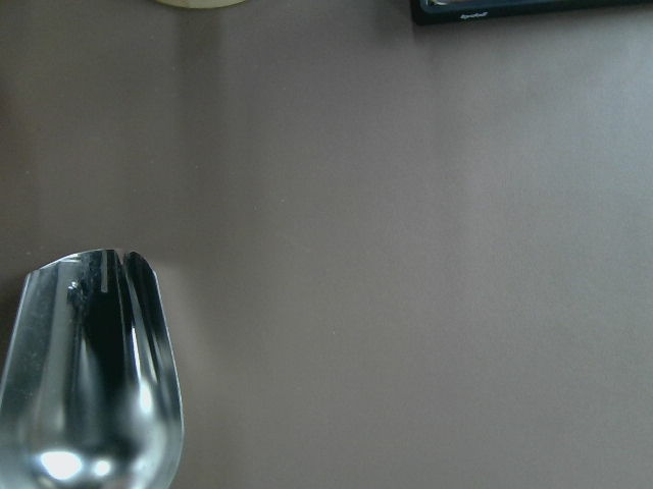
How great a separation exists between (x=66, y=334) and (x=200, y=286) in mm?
76

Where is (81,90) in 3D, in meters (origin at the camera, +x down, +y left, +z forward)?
(-0.090, 0.146, 0.278)

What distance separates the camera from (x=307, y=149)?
0.29m

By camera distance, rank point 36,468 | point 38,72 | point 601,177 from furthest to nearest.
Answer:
point 601,177
point 38,72
point 36,468

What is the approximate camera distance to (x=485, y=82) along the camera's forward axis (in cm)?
29.2

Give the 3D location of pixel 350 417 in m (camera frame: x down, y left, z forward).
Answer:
(0.108, -0.014, 0.292)

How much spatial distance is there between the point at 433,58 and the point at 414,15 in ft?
0.09

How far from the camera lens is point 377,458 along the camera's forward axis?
29.3cm

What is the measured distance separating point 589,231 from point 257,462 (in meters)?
0.25

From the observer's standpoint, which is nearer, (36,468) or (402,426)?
(36,468)

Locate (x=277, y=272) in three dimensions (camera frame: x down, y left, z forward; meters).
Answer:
(0.018, 0.031, 0.287)

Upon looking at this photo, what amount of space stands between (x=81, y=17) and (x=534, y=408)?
36.5cm

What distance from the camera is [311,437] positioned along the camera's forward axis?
0.954 ft

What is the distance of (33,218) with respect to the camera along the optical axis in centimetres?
27.8

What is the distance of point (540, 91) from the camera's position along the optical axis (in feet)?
0.96

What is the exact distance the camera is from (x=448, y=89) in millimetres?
291

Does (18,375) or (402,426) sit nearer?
(18,375)

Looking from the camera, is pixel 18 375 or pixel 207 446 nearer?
pixel 18 375

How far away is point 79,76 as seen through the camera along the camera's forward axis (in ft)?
0.91

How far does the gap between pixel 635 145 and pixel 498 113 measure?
9.1 centimetres

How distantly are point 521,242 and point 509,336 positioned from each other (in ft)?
0.20

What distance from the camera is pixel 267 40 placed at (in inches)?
11.18

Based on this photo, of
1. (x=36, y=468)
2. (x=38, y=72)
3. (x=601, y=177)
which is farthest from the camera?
(x=601, y=177)
